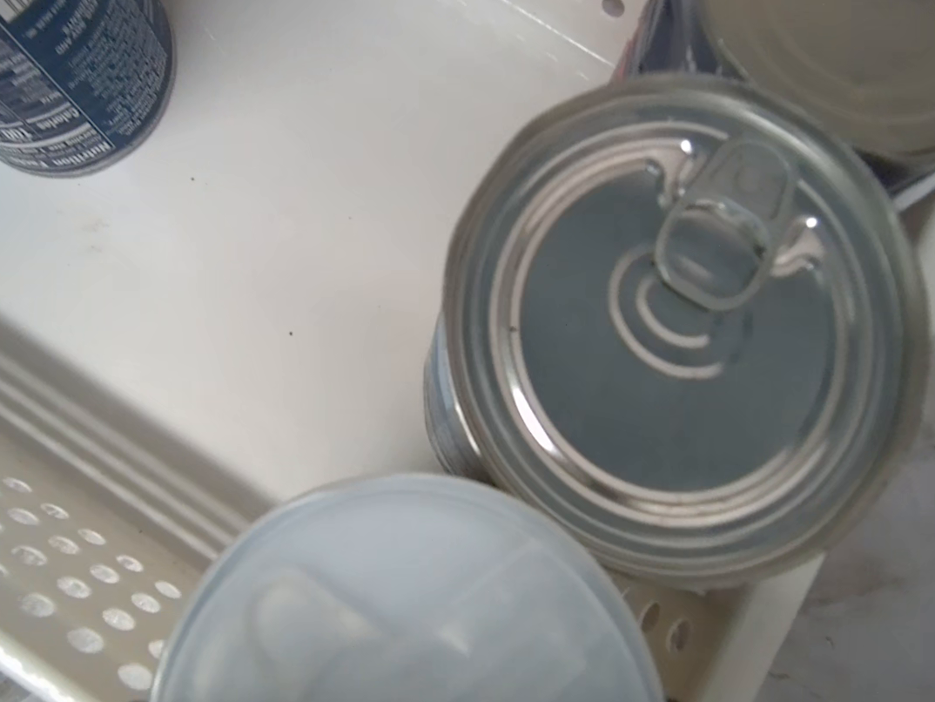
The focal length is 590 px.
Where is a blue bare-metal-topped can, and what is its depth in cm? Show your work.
Position in the image: (676, 371)
Opposite edges: (472, 197), (894, 458)
Size in the image = sqrt((894 - 472)^2 + (458 - 197)^2) = 496 px
True size: about 8.5 cm
Distance = focal length * true size / size in the image = 590 * 8.5 / 496 = 10.1 cm
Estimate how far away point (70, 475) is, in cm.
21.0
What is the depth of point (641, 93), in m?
0.108
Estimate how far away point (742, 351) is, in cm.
10.7
